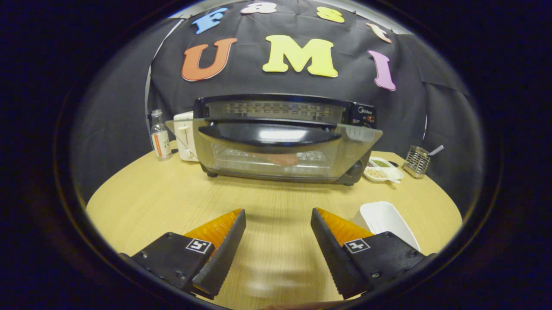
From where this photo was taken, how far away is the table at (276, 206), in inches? The depth is 8.9 inches.
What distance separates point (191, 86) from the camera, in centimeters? 50.4 centimeters.
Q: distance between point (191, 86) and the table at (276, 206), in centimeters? That's roughly 73.2 centimeters.
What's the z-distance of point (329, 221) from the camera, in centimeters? The camera is 11.0 centimeters from point (329, 221).
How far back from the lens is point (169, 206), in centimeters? 18.1 centimeters or so.
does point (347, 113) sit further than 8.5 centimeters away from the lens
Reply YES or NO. YES
